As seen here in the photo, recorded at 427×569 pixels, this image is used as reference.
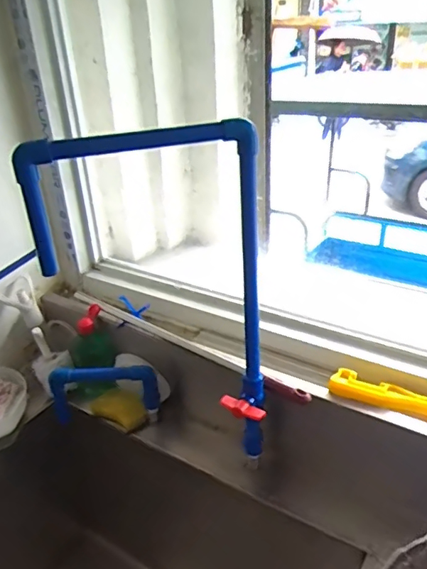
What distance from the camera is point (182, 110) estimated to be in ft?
3.657

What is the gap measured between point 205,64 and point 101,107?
0.774 ft

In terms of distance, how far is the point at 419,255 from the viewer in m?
2.575

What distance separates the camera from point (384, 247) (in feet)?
8.501

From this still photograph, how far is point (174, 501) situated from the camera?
1.076 metres

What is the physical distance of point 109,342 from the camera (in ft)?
2.981

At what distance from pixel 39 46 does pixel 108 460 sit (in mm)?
775

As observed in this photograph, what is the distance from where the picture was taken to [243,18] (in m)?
1.077

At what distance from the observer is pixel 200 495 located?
108.2 cm

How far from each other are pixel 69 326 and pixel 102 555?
465 mm

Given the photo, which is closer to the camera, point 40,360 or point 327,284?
point 40,360

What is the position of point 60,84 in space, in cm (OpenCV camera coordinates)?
(-26.7, -35.0, 89.6)

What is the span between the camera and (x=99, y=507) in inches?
40.83

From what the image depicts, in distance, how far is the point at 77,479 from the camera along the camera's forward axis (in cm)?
101.3

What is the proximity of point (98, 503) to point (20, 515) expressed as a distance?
0.479ft

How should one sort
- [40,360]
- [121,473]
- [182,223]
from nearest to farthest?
[40,360], [121,473], [182,223]

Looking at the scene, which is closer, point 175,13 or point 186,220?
point 175,13

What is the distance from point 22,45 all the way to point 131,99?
27.2 centimetres

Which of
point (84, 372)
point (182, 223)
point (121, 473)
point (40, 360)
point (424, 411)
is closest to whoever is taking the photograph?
point (424, 411)

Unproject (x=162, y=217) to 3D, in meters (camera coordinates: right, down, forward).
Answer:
(-0.117, -0.154, 1.173)

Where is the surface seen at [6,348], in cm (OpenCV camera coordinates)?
(-39.0, 12.1, 97.1)

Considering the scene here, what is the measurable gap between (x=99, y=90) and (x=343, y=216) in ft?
6.062
